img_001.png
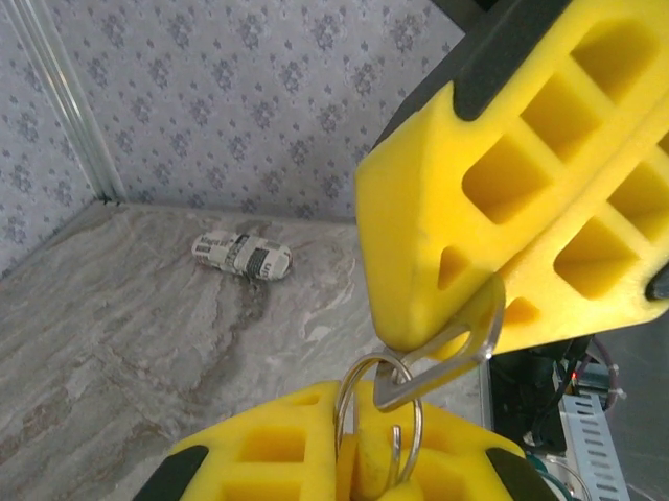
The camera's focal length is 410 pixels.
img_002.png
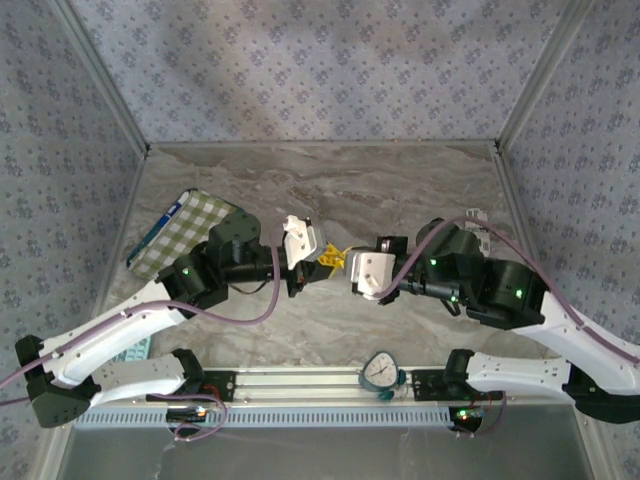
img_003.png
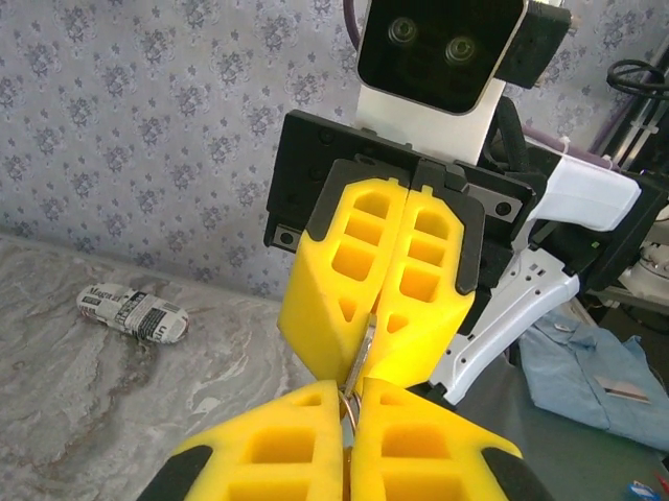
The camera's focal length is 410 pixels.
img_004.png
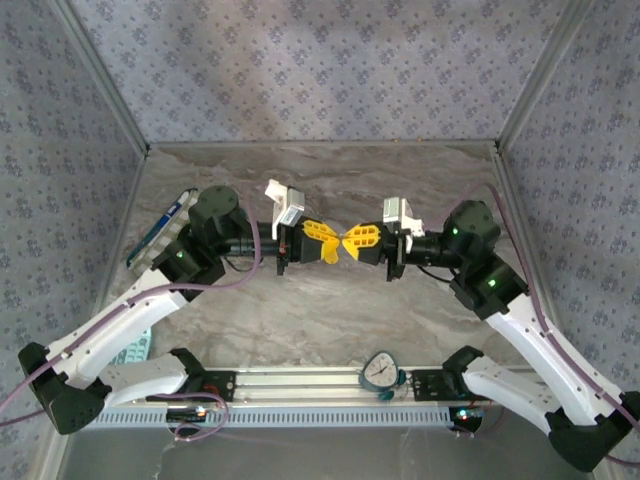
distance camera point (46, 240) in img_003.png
Roughly 78.2 cm
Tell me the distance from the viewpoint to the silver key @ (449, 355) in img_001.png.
Roughly 6.3 cm
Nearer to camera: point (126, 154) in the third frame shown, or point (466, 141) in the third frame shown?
Point (466, 141) in the third frame shown
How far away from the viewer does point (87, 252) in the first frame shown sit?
Roughly 68.1 cm
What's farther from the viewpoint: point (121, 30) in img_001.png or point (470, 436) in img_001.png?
Point (121, 30) in img_001.png
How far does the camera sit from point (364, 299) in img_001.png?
Roughly 58.2 cm
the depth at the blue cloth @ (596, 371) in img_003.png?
Roughly 80.0 cm
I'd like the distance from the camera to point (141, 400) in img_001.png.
Roughly 46.9 cm
